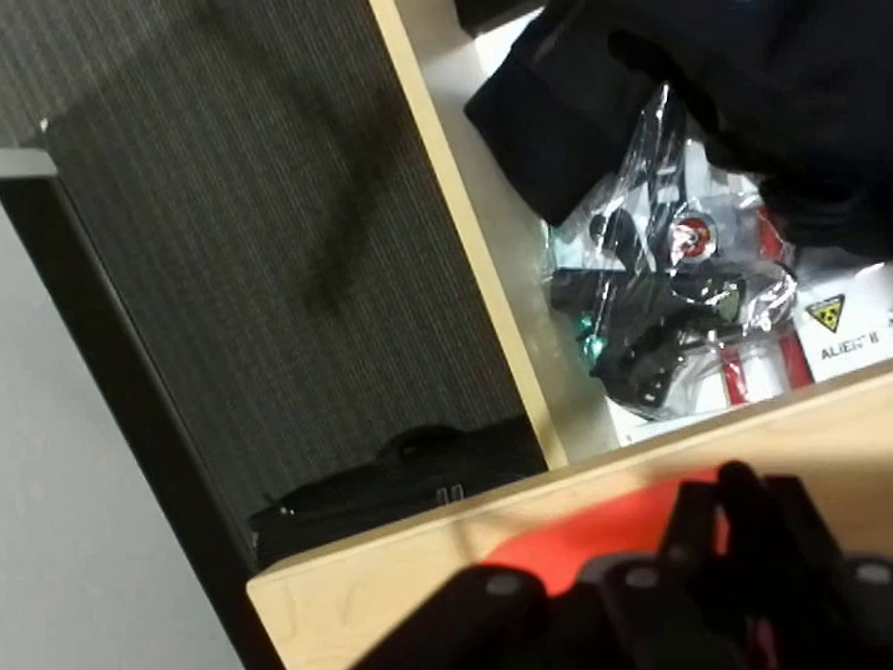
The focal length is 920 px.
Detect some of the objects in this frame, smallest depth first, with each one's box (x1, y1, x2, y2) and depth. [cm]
black fabric garment: [465, 0, 658, 225]; 47.0 cm
clear plastic bag: [547, 89, 797, 419]; 47.1 cm
black bag: [249, 418, 546, 569]; 106.0 cm

